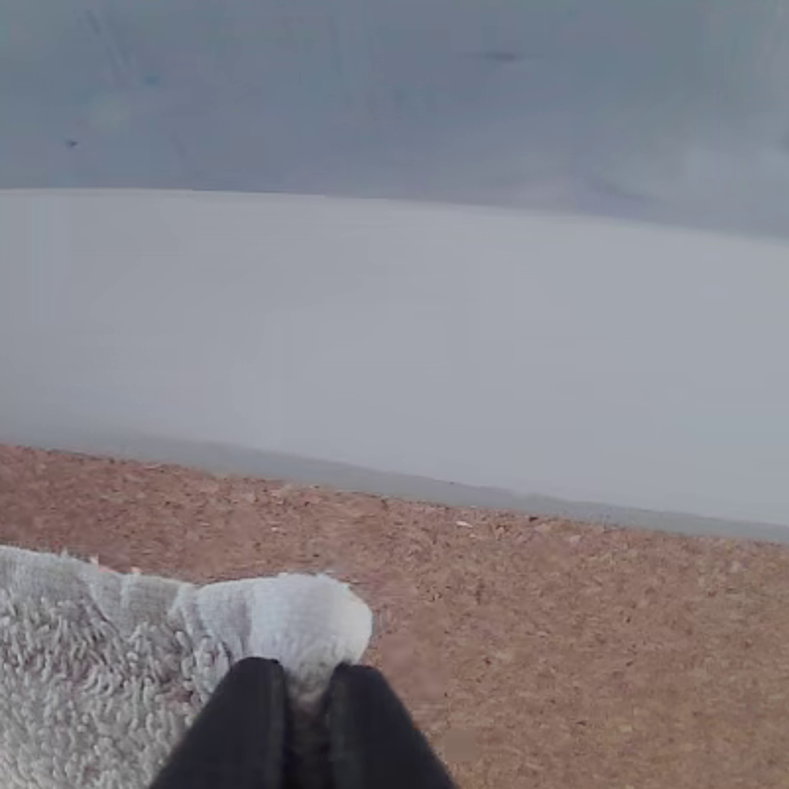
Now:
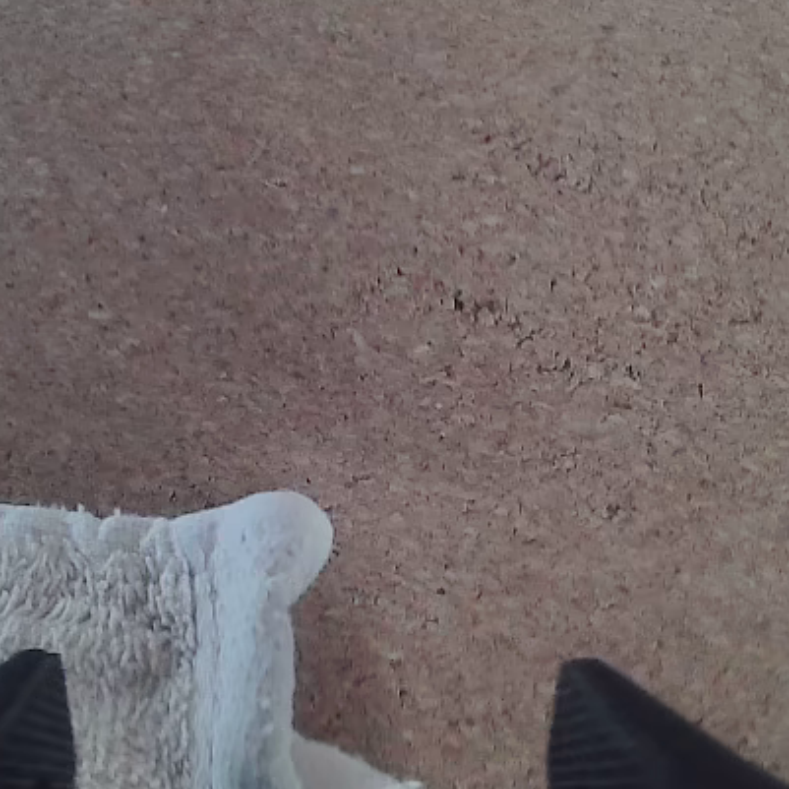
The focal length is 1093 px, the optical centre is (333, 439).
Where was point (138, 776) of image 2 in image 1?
out of view
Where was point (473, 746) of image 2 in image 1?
out of view
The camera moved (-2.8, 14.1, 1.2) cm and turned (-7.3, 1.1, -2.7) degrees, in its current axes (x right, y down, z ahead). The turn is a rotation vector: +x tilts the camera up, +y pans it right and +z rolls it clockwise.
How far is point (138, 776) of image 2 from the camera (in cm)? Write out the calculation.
Same point in image 1: out of view, so can't triangulate
Depth by eye: about 13.8 cm
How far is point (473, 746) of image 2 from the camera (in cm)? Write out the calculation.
Same point in image 1: out of view, so can't triangulate
Depth by eye: about 13.9 cm
